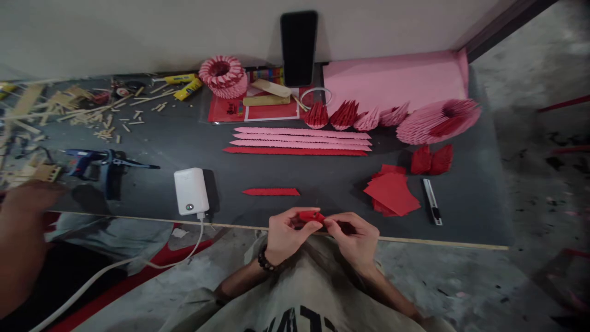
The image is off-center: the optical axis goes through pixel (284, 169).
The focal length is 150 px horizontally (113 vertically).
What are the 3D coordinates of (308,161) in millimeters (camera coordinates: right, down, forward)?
(61, -28, 367)

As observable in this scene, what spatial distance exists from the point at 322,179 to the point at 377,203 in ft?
0.445

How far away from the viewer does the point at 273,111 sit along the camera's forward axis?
404 mm

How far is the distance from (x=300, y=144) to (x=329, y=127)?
9.5 cm

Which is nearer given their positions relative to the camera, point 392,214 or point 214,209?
point 392,214

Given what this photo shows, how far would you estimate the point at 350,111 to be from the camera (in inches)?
11.59

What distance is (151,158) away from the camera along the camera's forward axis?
1.427 ft

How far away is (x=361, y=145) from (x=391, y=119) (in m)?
0.090

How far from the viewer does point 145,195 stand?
431 millimetres

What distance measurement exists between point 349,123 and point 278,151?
0.609ft

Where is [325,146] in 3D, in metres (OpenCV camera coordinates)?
(0.105, -0.078, 0.365)

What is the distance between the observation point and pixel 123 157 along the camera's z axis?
45.2 centimetres

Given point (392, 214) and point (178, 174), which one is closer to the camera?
point (392, 214)

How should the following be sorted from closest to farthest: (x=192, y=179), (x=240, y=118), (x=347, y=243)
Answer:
(x=347, y=243) < (x=192, y=179) < (x=240, y=118)

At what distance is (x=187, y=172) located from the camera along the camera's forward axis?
383 mm

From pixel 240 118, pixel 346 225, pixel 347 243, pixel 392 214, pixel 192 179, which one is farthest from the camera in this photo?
pixel 240 118

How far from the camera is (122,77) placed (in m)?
0.484

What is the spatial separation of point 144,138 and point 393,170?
707 mm

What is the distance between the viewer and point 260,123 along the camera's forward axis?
1.314ft

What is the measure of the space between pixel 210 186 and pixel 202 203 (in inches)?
2.36

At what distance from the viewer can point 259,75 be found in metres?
0.427

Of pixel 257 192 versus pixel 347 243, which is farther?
pixel 257 192

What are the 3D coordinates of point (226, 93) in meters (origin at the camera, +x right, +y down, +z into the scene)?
(-0.160, -0.280, 0.405)
